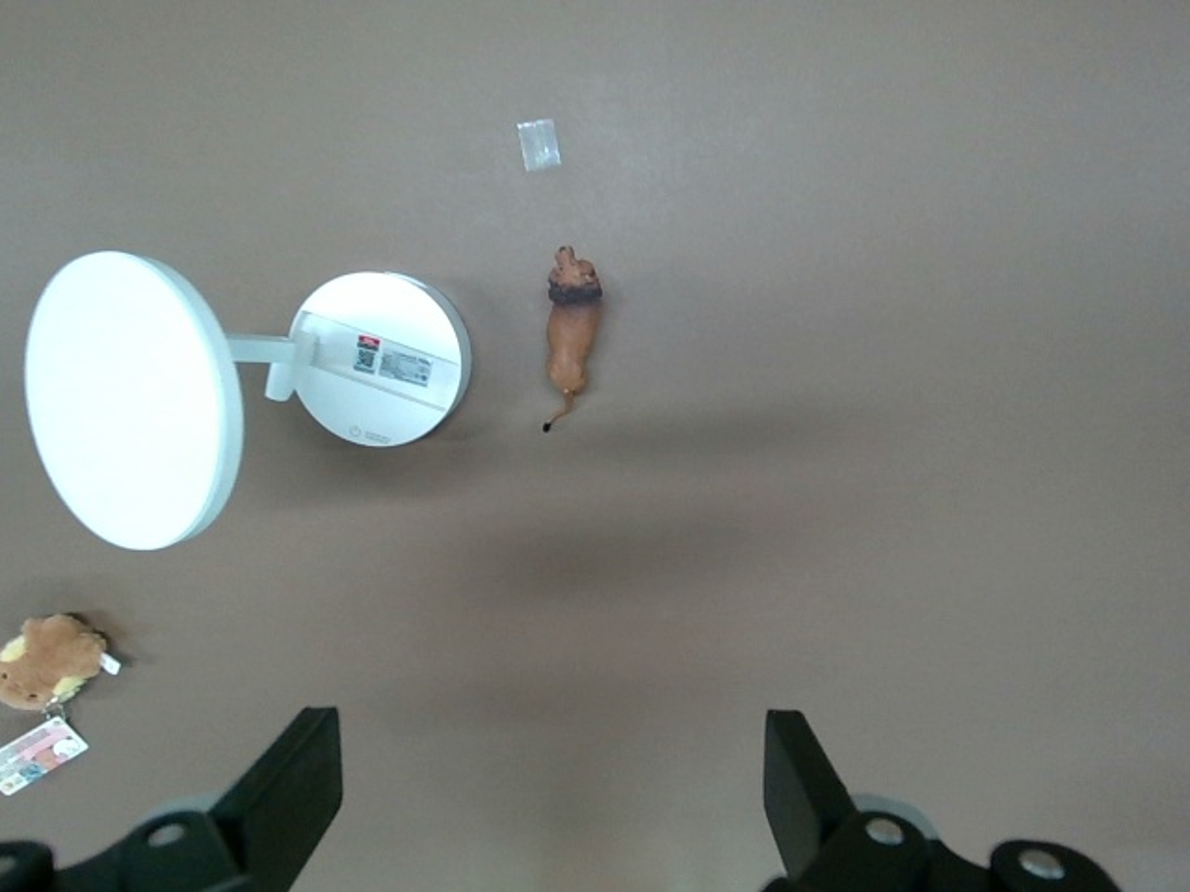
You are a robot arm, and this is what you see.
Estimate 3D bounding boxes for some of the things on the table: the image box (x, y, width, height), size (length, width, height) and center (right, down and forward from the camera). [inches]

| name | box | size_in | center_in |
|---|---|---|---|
| white round lamp | [26, 251, 444, 299] | [5.7, 4.5, 10.3] | [-6.4, -1.5, 15.3] |

